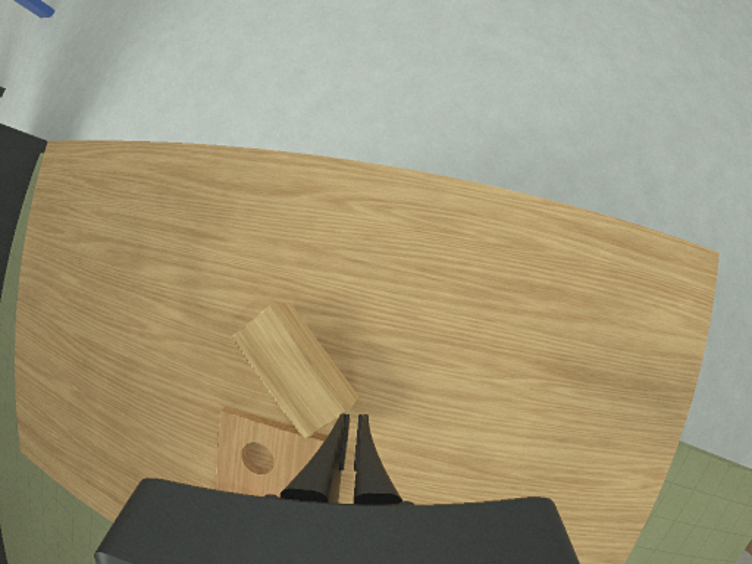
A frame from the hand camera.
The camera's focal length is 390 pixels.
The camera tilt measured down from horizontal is 82°.
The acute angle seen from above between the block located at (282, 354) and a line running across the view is 53°.
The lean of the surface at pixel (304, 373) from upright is 89°.
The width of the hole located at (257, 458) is 2.4 cm.
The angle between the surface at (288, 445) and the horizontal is 0°.
